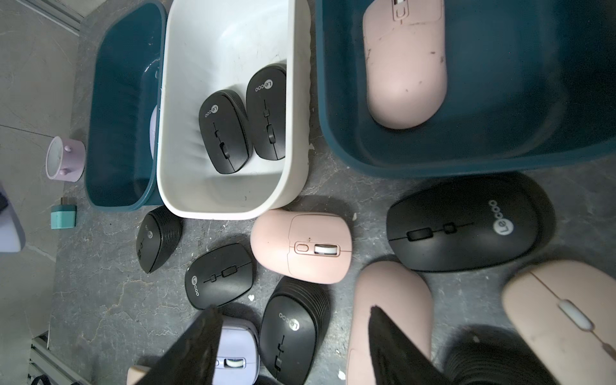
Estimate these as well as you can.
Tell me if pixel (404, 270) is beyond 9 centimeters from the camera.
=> Yes.
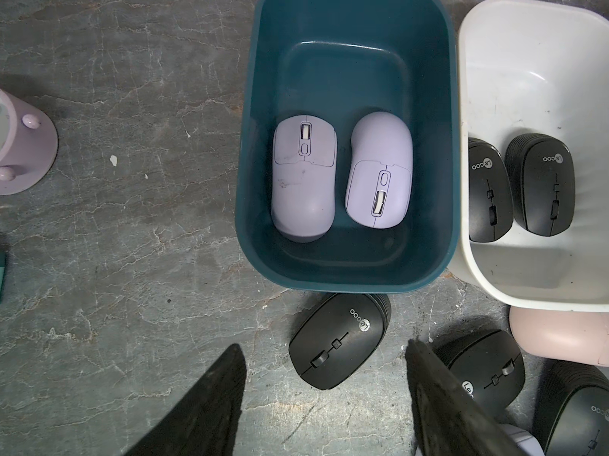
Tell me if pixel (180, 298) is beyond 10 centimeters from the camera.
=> Yes.
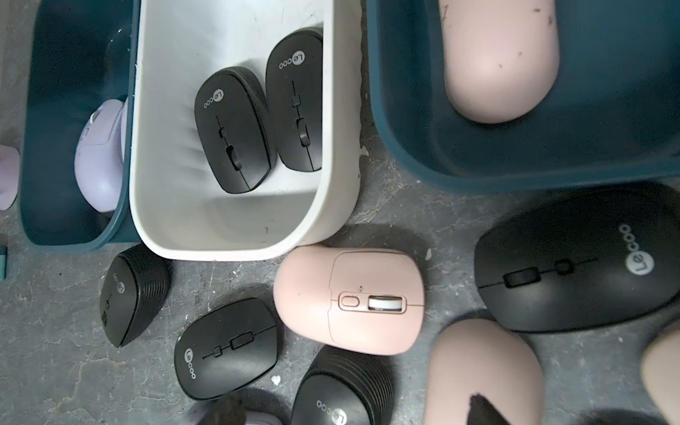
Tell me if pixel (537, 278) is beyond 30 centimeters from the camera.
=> No.
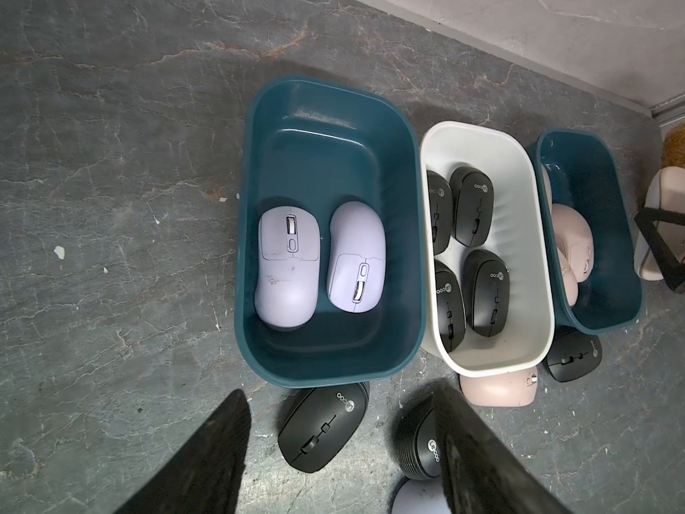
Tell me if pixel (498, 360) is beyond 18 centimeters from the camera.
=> Yes.
